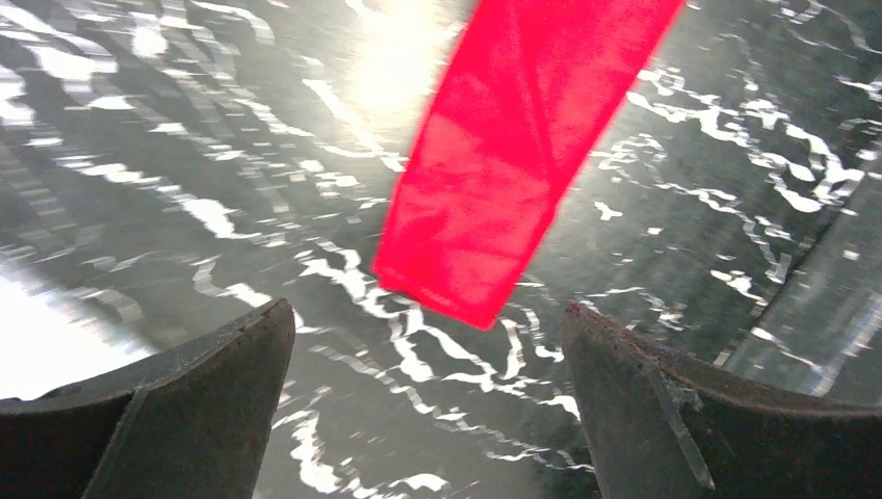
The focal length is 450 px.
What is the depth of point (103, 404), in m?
0.06
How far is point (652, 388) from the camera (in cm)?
8.7
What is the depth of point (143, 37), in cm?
24.9
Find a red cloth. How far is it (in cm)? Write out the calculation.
Pixel: (552, 54)
Endpoints: (439, 89), (578, 170)
Span in pixels = √((578 − 439)² + (170 − 89)²) = 161 px
Actual span ≈ 9.2 cm
Depth = focal length × actual span / span in pixels = 450 × 9.2 / 161 = 25.7 cm
